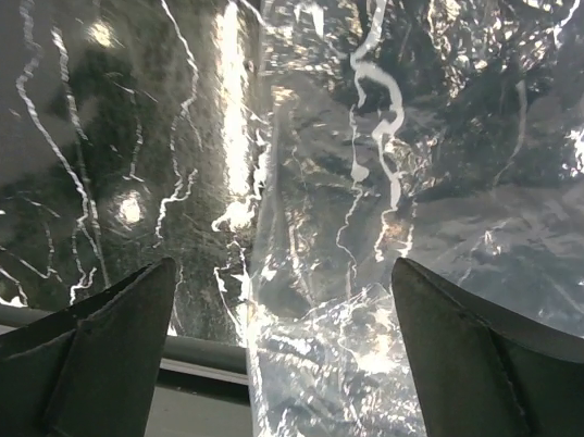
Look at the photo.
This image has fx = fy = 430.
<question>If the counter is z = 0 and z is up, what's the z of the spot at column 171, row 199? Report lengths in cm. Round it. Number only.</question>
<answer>0</answer>
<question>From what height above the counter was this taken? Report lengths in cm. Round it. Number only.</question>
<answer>16</answer>
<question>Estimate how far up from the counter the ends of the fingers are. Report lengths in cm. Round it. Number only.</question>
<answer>4</answer>
